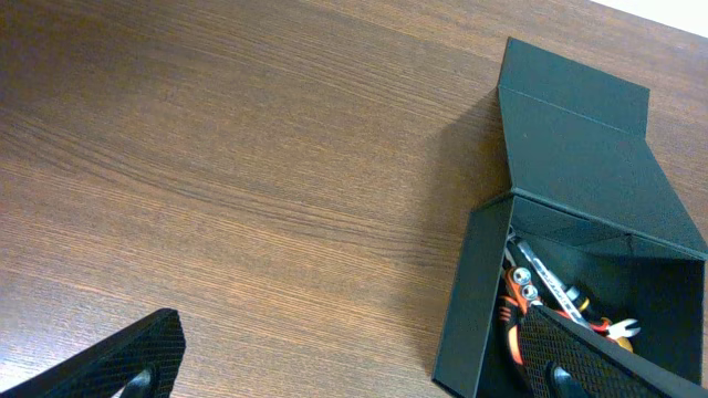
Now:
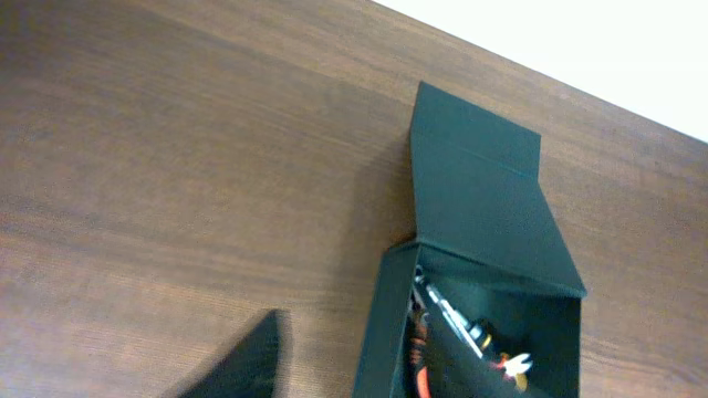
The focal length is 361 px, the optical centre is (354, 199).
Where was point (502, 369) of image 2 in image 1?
[604, 332]
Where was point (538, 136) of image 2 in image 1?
[646, 91]
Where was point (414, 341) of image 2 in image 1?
[504, 298]
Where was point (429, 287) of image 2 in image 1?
[521, 245]
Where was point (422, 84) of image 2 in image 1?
[510, 40]
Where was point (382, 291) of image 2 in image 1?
[471, 246]
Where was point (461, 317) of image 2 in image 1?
[556, 278]
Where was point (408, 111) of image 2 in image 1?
[496, 68]
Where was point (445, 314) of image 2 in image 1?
[539, 272]
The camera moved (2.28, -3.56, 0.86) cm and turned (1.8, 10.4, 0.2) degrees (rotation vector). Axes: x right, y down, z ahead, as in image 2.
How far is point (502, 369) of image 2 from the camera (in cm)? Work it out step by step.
Match in image 1: (604, 332)
Lens distortion: small
Corrected for the turn = (604, 332) rotated by (-1.8, -10.4, -0.2) degrees = (520, 330)
Disparity in y = 330 − 369 = -39 px
Pixels from centre = 330 − 199 = 131 px
Depth = (focal length × move down − pixels from centre × move ahead) / disparity = (361 × (-3.56) − 131 × 0.86) / (-39) = (-1285.16 − 112.66) / (-39) = -1397.82 / (-39) = 35.8 cm
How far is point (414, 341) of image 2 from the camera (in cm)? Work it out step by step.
Match in image 1: (504, 298)
Lens distortion: small
Corrected for the turn = (504, 298) rotated by (-1.8, -10.4, -0.2) degrees = (433, 304)
Disparity in y = 304 − 341 = -37 px
Pixels from centre = 304 − 199 = 105 px
Depth = (focal length × move down − pixels from centre × move ahead) / disparity = (361 × (-3.56) − 105 × 0.86) / (-37) = (-1285.16 − 90.3) / (-37) = -1375.46 / (-37) = 37.2 cm
